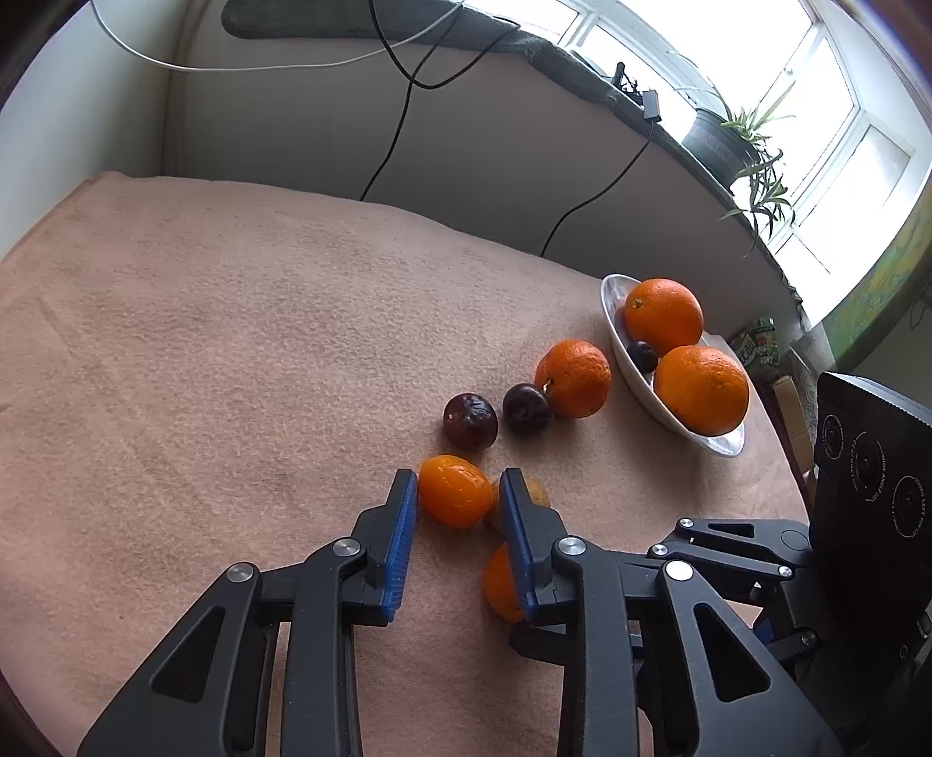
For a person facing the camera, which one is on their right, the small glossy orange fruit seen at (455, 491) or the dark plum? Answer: the small glossy orange fruit
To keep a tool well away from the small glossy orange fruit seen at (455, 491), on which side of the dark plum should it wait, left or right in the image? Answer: right
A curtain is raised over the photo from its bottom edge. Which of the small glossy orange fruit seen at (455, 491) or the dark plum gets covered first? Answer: the small glossy orange fruit
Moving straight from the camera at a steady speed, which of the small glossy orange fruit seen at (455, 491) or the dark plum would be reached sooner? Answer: the small glossy orange fruit
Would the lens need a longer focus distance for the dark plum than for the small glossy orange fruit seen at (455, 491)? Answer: yes
